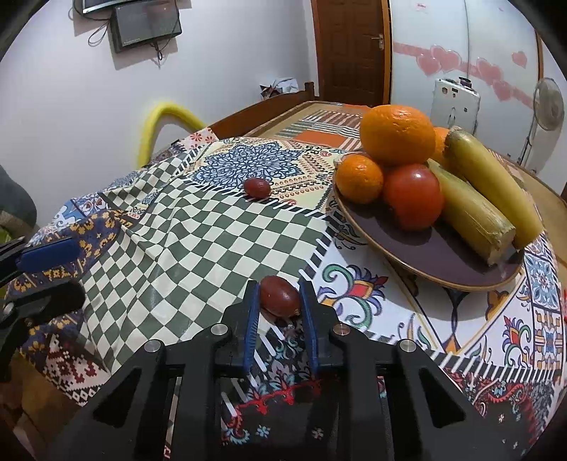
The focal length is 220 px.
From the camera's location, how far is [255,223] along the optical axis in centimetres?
18.1

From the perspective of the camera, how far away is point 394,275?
128mm

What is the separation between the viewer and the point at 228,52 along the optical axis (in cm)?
114.6

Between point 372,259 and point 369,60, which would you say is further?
point 369,60

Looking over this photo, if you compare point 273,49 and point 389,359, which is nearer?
point 389,359

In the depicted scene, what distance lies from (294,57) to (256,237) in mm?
2519

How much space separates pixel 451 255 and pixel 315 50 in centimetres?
286.9

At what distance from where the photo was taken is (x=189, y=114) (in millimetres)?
1123

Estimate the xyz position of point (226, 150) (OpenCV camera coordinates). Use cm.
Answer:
(-7.3, -12.3, 29.7)

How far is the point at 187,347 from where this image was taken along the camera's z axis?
6.7 cm

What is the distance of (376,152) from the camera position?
141 millimetres

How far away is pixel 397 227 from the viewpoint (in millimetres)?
144

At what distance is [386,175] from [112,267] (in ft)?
0.803

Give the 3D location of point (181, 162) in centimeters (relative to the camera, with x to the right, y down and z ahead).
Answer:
(-14.9, -11.4, 30.7)

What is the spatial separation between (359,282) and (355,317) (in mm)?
25

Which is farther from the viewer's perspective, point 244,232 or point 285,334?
point 244,232

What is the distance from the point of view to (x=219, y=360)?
0.065m

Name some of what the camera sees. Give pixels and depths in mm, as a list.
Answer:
- small dark red fruit (280, 292): 115 mm
- tomato (413, 197): 121 mm
- brown plate (425, 255): 123 mm
